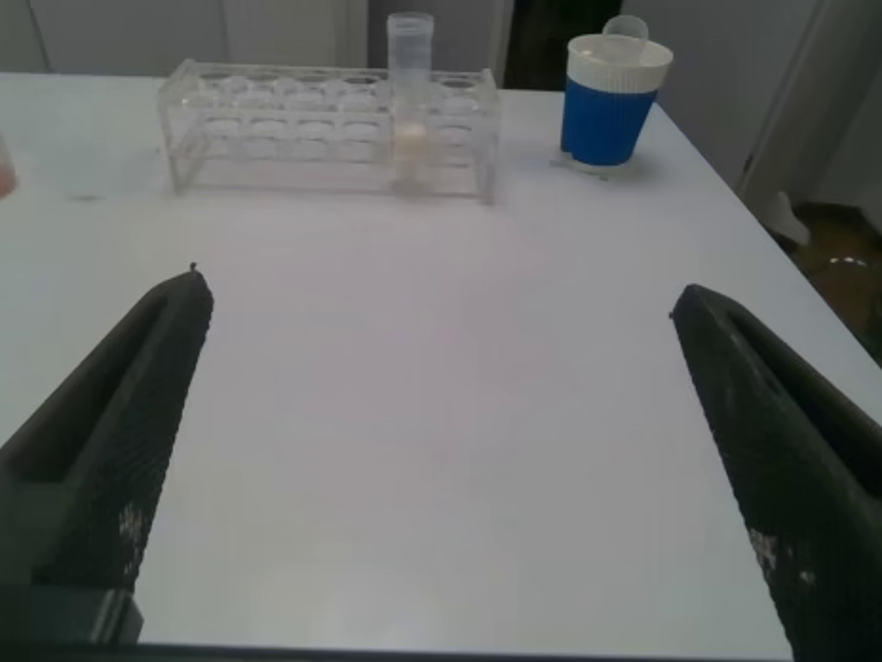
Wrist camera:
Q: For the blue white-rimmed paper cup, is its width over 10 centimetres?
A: No.
